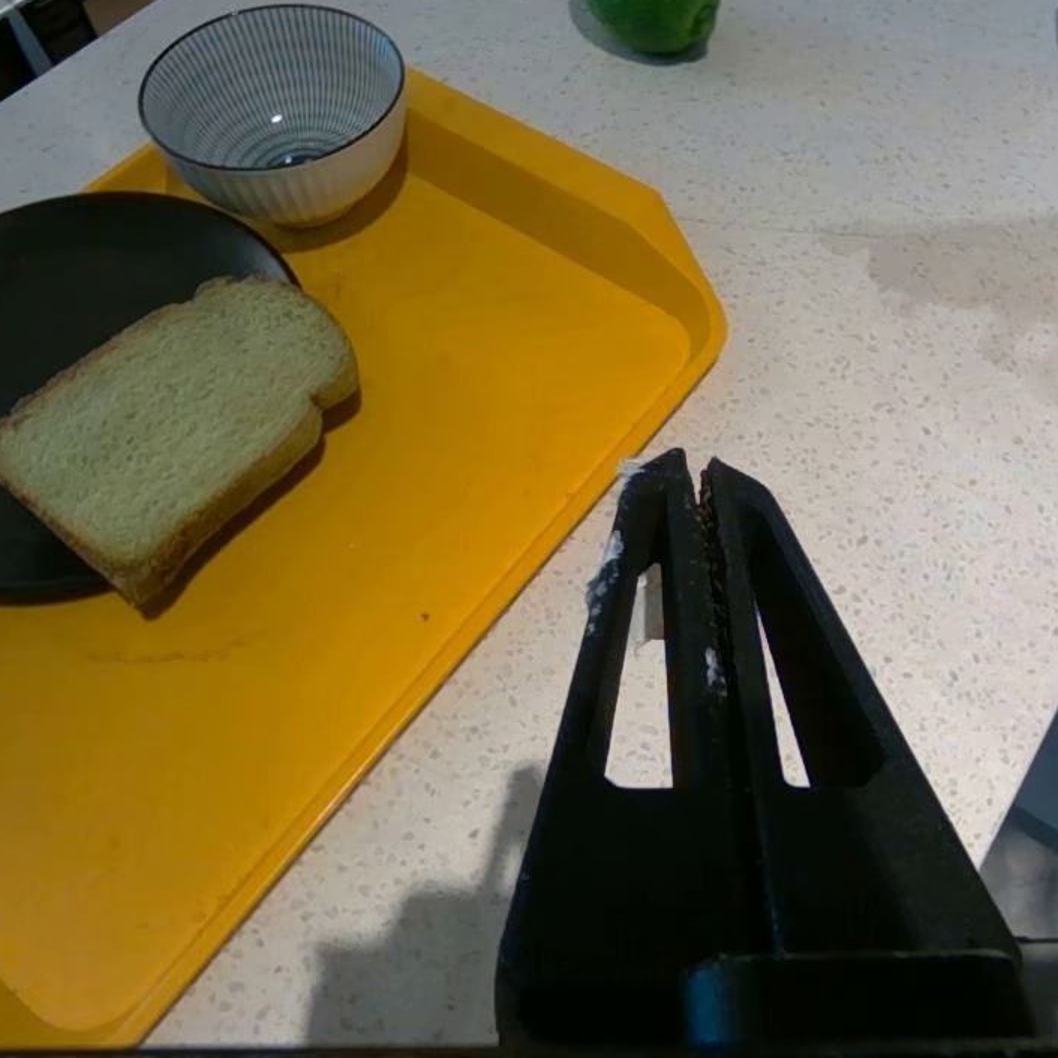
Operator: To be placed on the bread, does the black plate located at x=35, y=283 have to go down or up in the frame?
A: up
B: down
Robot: B
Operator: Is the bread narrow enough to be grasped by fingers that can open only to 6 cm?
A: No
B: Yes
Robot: A
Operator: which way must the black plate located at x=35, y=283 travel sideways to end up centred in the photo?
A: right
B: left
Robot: A
